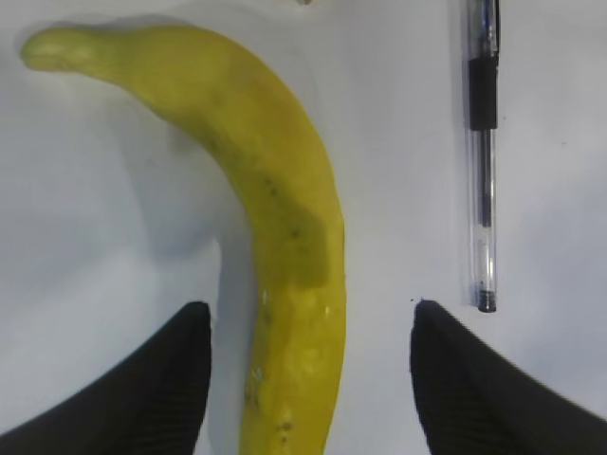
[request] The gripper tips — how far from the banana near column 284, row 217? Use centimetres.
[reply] That's about 4.2 cm.
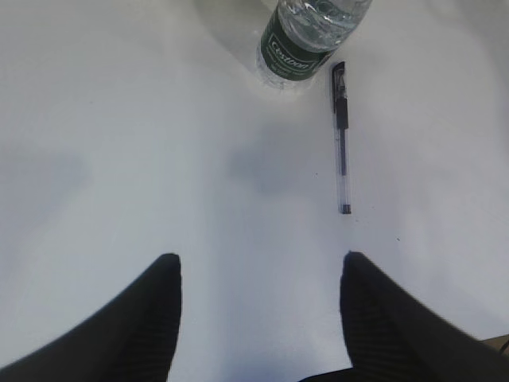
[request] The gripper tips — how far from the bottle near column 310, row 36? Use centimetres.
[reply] That's about 22.0 cm.
